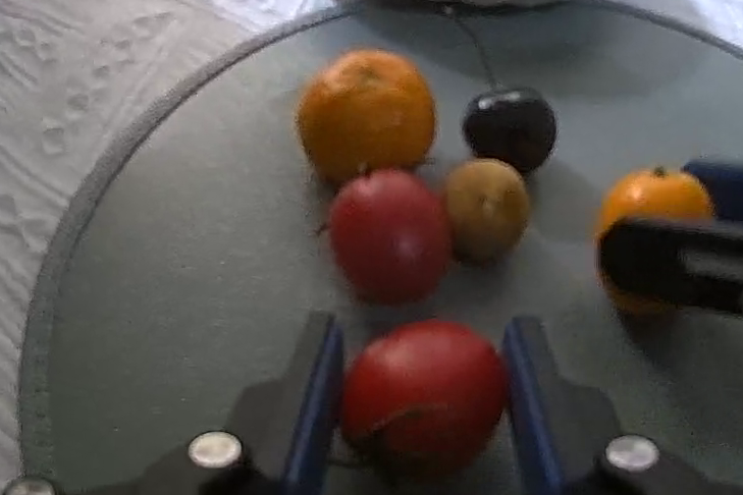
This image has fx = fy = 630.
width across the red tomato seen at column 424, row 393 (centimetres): 2.8
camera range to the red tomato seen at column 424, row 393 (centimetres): 10.2
